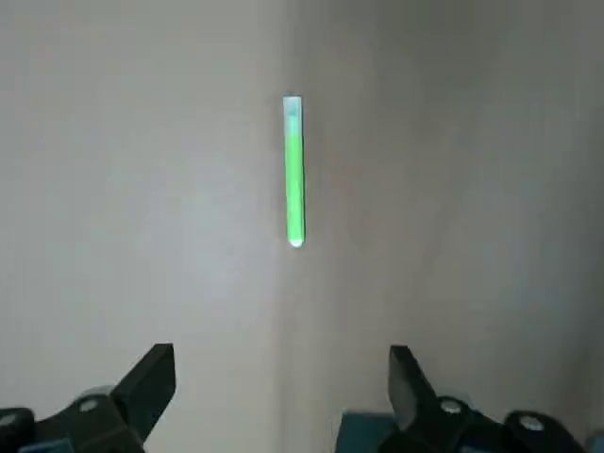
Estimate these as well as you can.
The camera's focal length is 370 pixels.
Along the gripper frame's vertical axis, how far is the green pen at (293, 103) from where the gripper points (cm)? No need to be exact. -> The gripper should go 14cm up.
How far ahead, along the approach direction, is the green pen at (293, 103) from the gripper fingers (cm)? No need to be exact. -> 18cm along the approach axis.
